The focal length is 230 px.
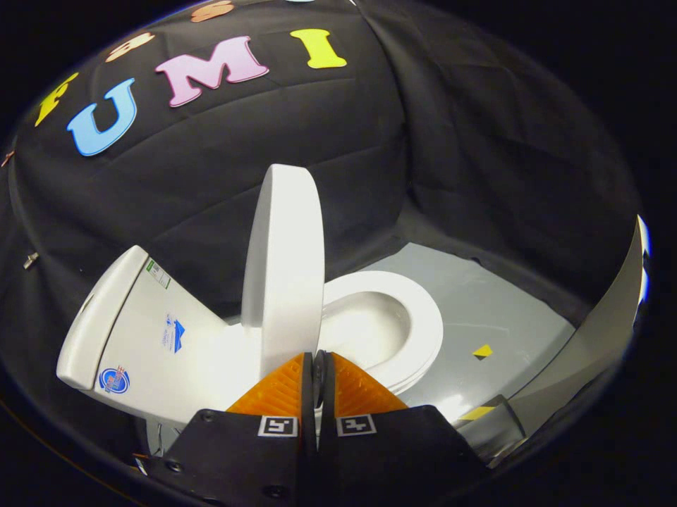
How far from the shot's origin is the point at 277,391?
0.093 metres

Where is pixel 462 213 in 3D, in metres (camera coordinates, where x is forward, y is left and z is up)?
(0.900, -0.550, 0.203)

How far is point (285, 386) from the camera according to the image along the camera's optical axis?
9.9cm

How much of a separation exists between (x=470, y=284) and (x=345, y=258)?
1.870 ft

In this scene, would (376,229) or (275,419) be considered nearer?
(275,419)

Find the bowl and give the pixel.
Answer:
(363, 327)

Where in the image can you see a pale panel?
(599, 338)

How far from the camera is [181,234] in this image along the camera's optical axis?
67.2 centimetres

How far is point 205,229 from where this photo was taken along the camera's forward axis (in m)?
0.708

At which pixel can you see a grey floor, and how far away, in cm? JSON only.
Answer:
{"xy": [493, 310], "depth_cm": 70.7}

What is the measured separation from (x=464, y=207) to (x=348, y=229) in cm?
52.7

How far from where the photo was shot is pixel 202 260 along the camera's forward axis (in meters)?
0.761

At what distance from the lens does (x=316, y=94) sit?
2.012 feet

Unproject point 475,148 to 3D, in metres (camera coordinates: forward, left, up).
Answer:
(0.674, -0.529, 0.455)

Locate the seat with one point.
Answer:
(416,310)

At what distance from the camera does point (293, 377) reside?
10.8cm

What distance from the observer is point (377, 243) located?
1.106m

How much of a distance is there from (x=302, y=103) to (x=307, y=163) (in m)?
0.258

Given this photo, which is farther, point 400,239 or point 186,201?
point 400,239

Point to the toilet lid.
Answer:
(284, 267)

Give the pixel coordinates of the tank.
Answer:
[141, 331]

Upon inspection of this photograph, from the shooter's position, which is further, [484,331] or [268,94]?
[484,331]

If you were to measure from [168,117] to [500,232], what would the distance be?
4.307 feet
